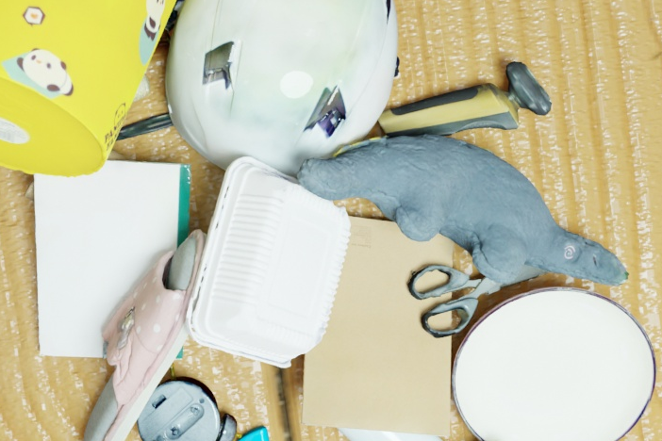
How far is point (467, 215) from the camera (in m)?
0.779
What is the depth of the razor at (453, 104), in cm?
86.1
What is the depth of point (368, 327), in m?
0.843
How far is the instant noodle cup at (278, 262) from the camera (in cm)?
77.5
